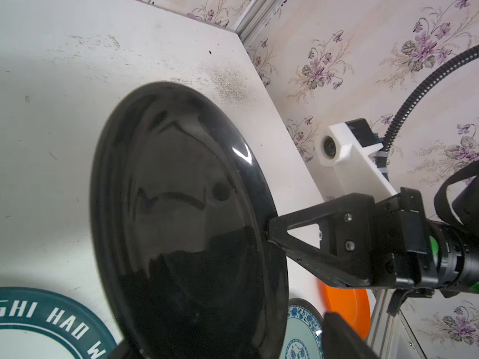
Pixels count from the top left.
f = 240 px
Input: For alignment with the lettered plate at x=7, y=345, how should the TCP move across and up or down in its own frame?
a) 17 centimeters to the right and 8 centimeters down b) 17 centimeters to the right and 8 centimeters up c) 17 centimeters to the left and 8 centimeters down d) 17 centimeters to the left and 8 centimeters up
Output: c)
